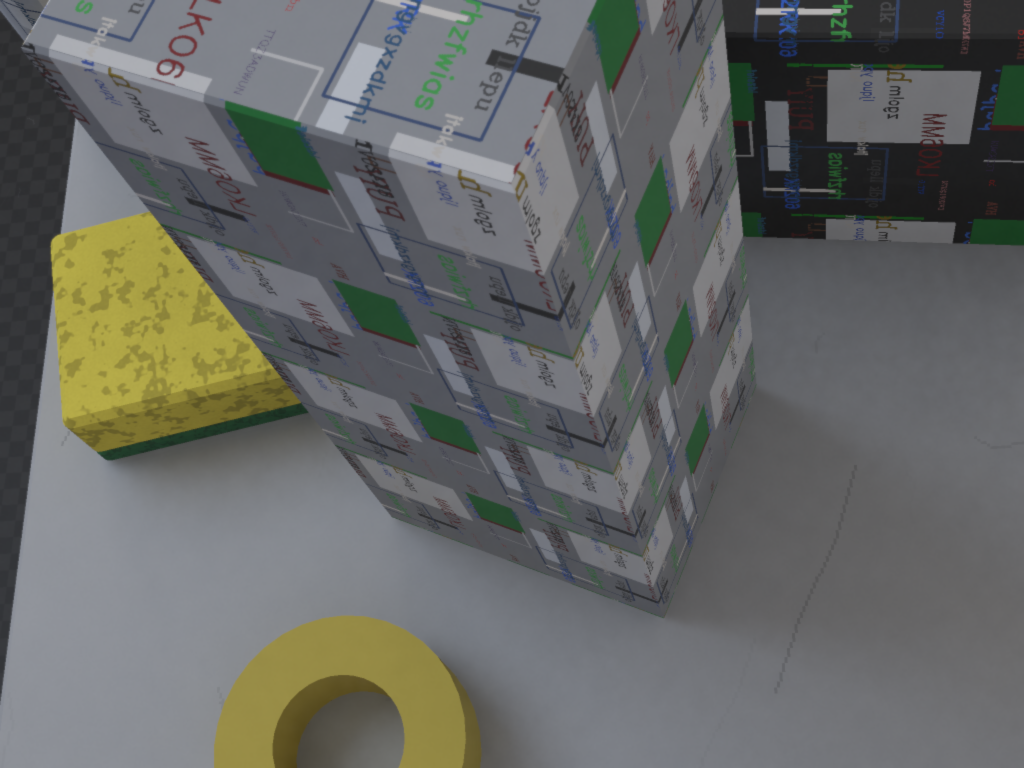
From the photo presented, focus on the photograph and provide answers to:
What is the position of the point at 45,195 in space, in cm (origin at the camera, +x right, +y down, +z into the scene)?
(-47.5, -19.2, 160.4)

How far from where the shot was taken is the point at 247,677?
0.379 meters

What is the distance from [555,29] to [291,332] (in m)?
0.106

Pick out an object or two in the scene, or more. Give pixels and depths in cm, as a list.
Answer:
- box (458, 245): 21.8 cm

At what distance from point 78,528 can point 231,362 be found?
0.217 feet

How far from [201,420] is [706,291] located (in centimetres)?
16.0

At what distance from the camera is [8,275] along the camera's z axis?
1.574 m

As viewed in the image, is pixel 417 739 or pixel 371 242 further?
pixel 417 739

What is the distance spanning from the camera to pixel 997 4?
1.081 feet

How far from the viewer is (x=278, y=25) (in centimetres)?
21.1

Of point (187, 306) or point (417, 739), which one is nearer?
point (417, 739)

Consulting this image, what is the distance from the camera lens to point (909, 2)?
33.3 centimetres

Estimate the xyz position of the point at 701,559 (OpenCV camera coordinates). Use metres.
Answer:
(0.047, 0.043, 0.390)

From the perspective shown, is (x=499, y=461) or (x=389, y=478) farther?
(x=389, y=478)

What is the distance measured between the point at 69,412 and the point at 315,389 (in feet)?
0.370

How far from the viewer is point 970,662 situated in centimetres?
36.9

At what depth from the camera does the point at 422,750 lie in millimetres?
365

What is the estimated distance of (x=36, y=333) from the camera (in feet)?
5.059
